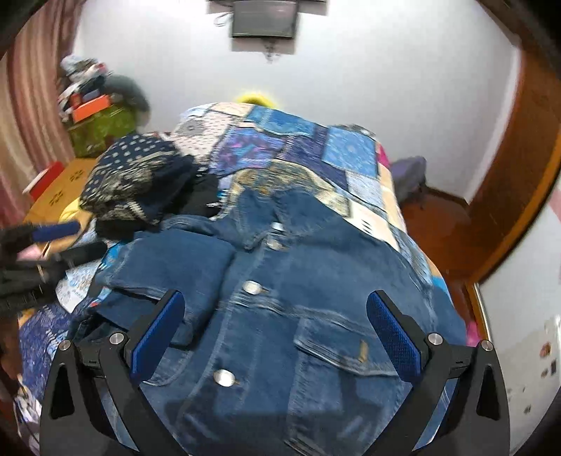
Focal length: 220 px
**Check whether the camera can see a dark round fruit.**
no

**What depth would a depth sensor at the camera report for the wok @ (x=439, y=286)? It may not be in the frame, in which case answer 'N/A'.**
N/A

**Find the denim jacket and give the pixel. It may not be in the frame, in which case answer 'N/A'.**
(x=316, y=298)

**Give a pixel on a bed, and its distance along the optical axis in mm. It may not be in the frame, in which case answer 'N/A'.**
(x=368, y=182), 616mm

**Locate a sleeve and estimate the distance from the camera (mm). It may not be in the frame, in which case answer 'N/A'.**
(x=168, y=260), 291mm

